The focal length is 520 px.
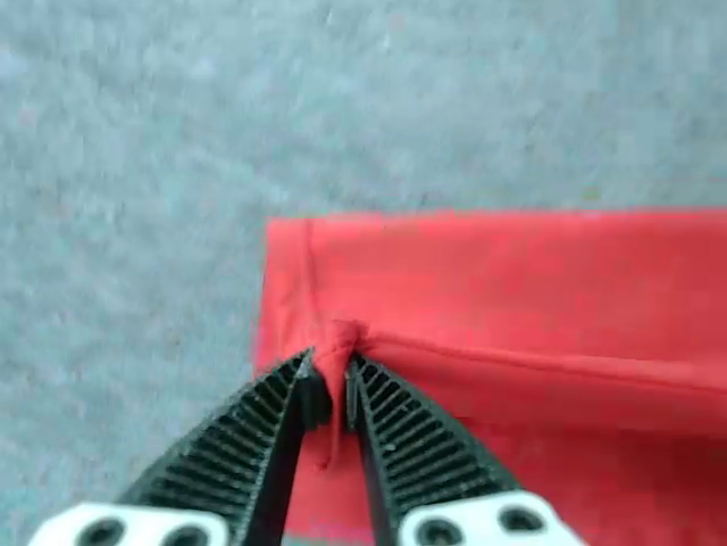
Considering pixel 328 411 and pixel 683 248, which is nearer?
pixel 328 411

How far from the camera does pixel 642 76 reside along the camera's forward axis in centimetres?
22.8

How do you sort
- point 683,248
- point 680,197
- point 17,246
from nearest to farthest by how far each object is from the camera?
1. point 683,248
2. point 680,197
3. point 17,246

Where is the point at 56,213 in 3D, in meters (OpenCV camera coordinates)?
(-0.137, -0.025, 0.242)

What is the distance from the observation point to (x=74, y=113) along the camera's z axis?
249 millimetres

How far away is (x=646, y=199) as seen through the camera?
219mm

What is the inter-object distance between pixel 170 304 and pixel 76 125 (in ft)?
0.329

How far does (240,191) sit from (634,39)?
0.620ft

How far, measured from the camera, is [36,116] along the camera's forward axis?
25.1 cm

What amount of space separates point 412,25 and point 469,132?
5.9 cm

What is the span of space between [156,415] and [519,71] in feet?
0.723

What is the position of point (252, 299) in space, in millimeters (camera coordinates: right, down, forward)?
(-43, 14, 227)

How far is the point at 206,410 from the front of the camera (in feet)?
0.726

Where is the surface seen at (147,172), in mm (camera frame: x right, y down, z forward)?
(-95, -44, 241)

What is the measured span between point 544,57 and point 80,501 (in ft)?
0.921

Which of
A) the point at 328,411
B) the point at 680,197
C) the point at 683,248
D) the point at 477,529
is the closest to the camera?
the point at 477,529

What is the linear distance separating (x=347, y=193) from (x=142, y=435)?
0.137m

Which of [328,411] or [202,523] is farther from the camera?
[328,411]

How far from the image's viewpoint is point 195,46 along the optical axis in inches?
9.83

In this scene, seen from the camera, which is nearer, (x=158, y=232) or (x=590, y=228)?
(x=590, y=228)

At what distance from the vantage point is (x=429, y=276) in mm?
202

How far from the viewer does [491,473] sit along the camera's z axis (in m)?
0.083

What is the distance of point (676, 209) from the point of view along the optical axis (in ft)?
0.712
